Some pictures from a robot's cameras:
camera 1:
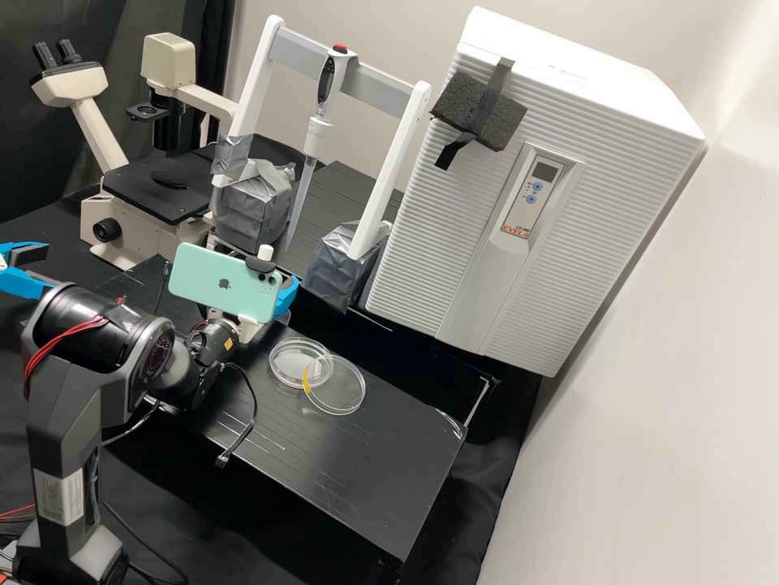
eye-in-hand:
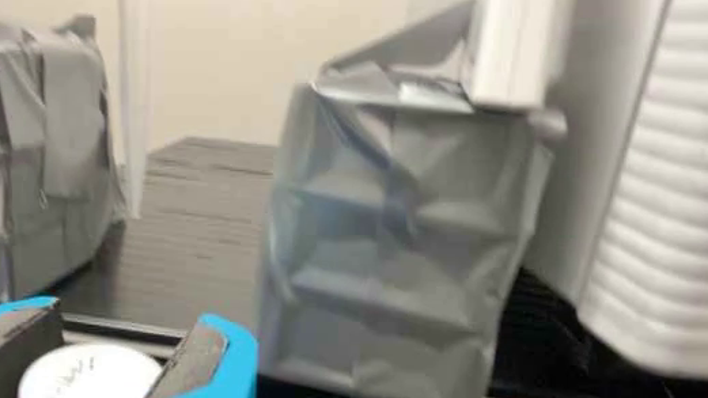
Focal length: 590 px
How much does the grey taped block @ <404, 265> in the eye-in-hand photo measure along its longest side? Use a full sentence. The span of the grey taped block @ <404, 265> in the eye-in-hand photo along its longest direction is 0.154 meters.
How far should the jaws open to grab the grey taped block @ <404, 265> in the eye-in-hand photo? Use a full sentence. A gripper closing on the grey taped block @ <404, 265> in the eye-in-hand photo needs an opening of about 0.086 meters.
